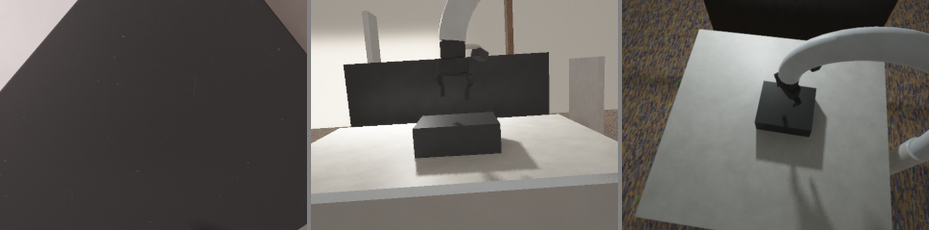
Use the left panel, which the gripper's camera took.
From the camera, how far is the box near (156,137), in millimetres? 163 millimetres
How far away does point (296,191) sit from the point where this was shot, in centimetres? 17.6 centimetres
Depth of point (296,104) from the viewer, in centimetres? 15.8 centimetres
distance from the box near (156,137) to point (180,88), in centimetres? 2.9 centimetres
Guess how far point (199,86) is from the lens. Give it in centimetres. 15.4 centimetres
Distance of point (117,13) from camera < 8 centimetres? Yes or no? No
